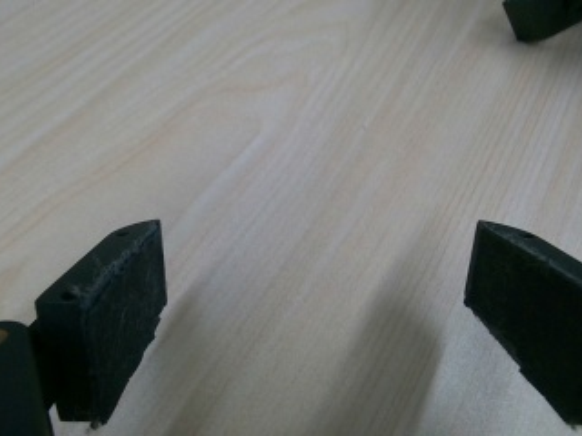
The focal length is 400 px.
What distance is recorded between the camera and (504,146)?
14.5cm

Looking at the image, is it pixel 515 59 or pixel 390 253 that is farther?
pixel 515 59

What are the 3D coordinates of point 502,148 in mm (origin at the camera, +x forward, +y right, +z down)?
(145, 77, -26)

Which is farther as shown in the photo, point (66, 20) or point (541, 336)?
point (66, 20)

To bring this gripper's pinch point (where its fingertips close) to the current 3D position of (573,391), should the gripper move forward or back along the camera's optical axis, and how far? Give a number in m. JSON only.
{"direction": "back", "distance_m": 0.045}

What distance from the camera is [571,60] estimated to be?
6.70 inches

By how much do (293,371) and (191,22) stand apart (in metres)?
0.147

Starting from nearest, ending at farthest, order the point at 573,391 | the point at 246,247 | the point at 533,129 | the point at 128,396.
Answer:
the point at 573,391 < the point at 128,396 < the point at 246,247 < the point at 533,129

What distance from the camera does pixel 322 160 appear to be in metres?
0.137

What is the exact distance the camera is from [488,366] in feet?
0.357

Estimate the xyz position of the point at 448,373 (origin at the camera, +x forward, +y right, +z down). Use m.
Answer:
(0.107, 0.042, 0.042)

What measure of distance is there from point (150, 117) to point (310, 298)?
0.286 ft

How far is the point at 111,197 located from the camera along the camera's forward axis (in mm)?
126

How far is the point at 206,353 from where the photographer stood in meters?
0.105

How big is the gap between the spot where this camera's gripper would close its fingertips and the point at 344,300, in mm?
19

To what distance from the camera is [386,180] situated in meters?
0.135

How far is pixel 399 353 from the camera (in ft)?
0.357

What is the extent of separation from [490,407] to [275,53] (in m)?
0.144

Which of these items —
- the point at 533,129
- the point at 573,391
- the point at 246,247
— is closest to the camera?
the point at 573,391

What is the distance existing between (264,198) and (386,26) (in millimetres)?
104

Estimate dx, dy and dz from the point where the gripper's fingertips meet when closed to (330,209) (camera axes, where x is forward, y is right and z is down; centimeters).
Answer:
(1.6, 0.5, -0.9)

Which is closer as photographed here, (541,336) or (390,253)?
(541,336)

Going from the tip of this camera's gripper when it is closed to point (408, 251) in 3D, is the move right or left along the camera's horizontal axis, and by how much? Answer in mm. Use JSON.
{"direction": "right", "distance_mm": 29}

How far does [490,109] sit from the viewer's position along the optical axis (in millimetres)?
154

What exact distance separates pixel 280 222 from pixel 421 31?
0.114 metres

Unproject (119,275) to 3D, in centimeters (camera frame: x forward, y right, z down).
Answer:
(7.1, -3.1, 1.0)

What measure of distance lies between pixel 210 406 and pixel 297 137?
0.298 feet
